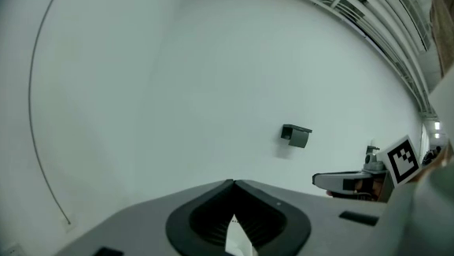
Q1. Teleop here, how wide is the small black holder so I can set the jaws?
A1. 187 millimetres.

